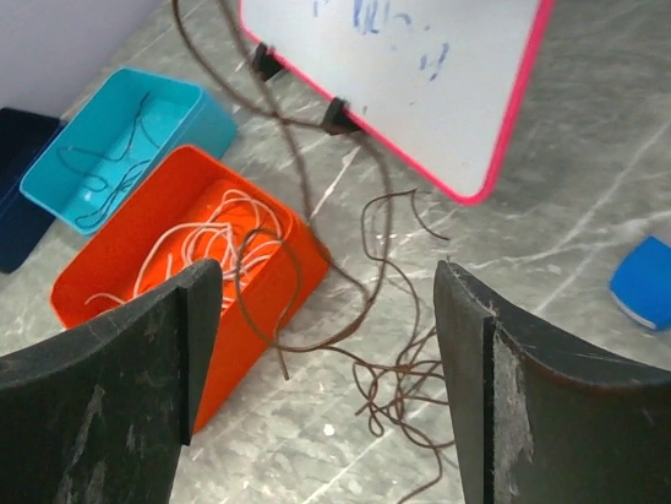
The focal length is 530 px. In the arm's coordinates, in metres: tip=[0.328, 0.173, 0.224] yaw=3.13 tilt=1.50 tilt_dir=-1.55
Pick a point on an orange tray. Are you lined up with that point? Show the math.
Orange tray: at (176, 196)
Where the gripper would land if lowered straight down: (483, 438)
Offset right in the picture: about -0.254 m
Offset up in the picture: about 0.233 m
Picture right, in the arm's axes = (cos(yaw), sin(yaw)) = (cos(3.13), sin(3.13)) = (-1.000, 0.012)
Picture up, in the arm's axes = (-sin(yaw), cos(yaw)) = (-0.012, -1.000)
Move = offset right * picture right + offset up * picture up = -0.254 * (-1.000, 0.012) + 0.233 * (-0.012, -1.000) = (0.251, -0.236) m
New position = tip + move = (0.328, 0.173) + (0.251, -0.236) = (0.579, -0.063) m
Distance to move = sqrt(0.251^2 + (-0.236)^2) = 0.345 m
Lined up (within 0.02 m)? 0.345 >= 0.02, so no
